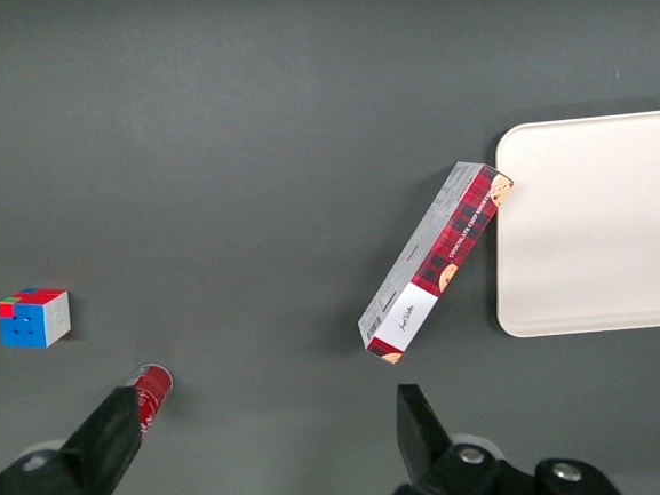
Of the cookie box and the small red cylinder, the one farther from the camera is the small red cylinder.
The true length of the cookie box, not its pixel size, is 23 centimeters.
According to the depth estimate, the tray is 54 centimeters from the camera.
